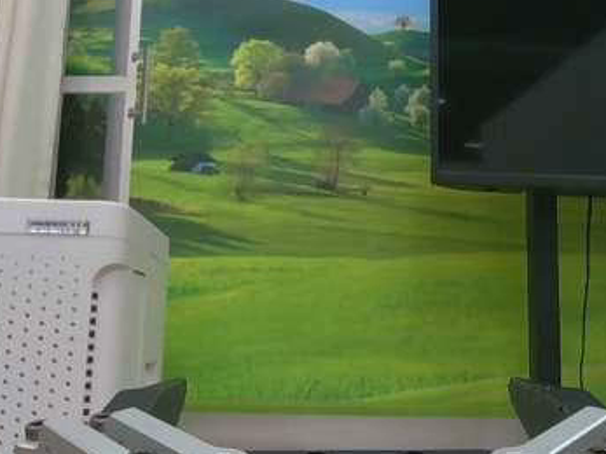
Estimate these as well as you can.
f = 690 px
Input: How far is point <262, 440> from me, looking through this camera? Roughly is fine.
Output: ~123 centimeters
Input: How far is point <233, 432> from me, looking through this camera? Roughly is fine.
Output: ~123 centimeters
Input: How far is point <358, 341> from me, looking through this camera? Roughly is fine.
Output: ~125 centimeters
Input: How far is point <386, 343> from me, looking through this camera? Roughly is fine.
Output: ~125 centimeters
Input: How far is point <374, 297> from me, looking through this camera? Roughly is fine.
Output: ~127 centimeters
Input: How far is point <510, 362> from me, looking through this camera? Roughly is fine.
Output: ~124 centimeters
